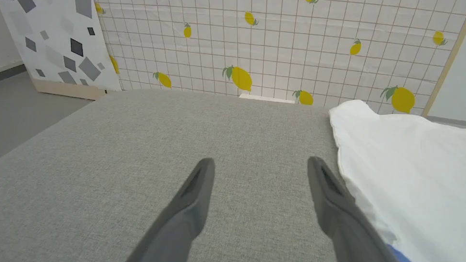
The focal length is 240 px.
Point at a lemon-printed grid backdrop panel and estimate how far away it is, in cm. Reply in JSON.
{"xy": [281, 32], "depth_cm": 80.0}
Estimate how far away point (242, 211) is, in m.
0.218
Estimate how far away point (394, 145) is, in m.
0.305
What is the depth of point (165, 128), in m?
0.335
